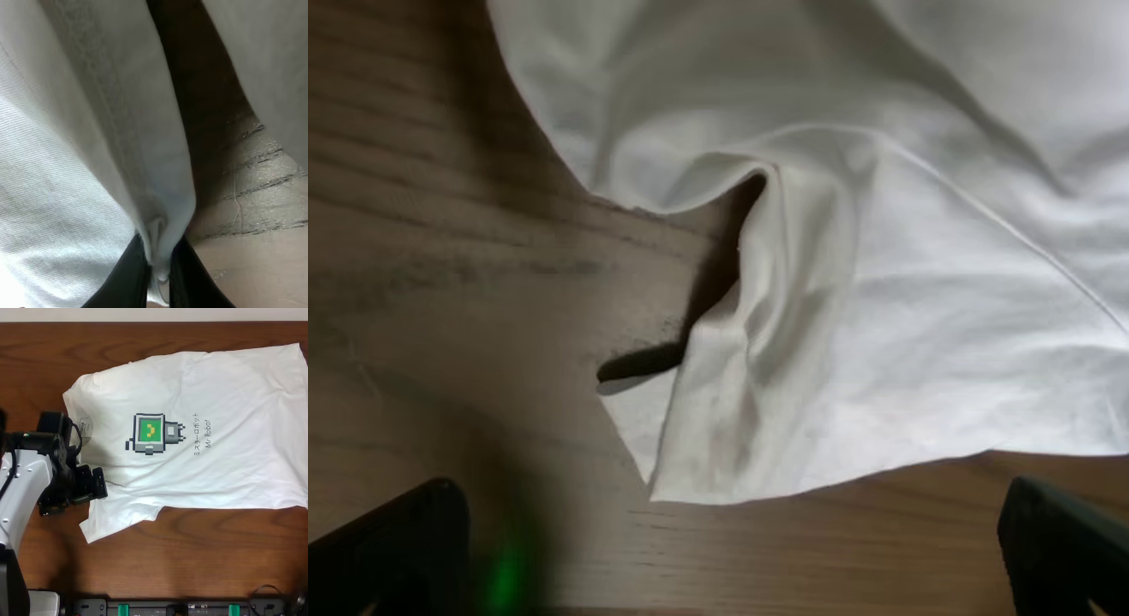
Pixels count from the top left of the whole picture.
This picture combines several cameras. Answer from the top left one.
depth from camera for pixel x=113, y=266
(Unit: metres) 0.103
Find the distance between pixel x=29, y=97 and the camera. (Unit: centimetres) 7.6
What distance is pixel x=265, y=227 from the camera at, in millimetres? 84
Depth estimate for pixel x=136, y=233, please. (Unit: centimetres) 9.2
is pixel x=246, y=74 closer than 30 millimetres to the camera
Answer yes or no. No
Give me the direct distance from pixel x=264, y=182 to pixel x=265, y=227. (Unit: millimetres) 17
